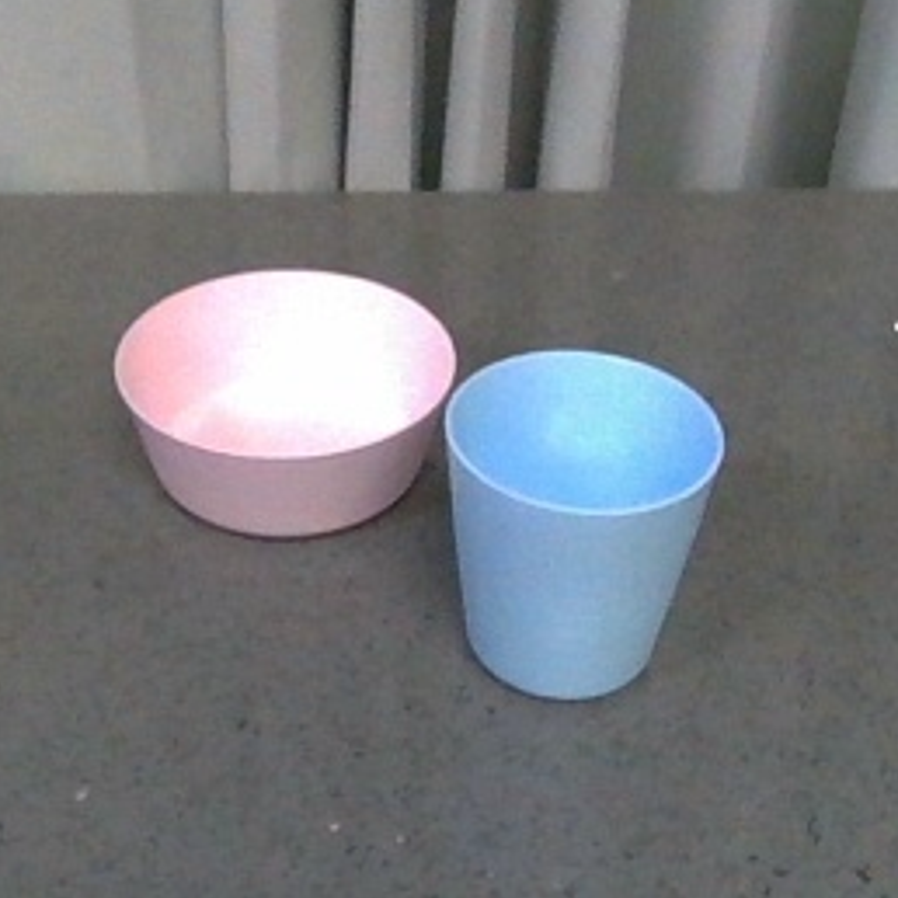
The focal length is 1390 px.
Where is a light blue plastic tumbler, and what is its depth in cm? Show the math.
Position in the image: (583, 454)
Opposite edges: (584, 353), (584, 697)
Size in pixels = 697 - 353 = 344 px
True size ≈ 10.3 cm
Depth = focal length * true size / size in pixels = 1390 * 10.3 / 344 = 41.6 cm
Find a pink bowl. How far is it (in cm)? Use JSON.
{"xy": [280, 391], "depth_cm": 54.1}
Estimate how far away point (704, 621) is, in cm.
44.2
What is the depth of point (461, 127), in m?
0.687
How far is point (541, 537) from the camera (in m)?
0.373
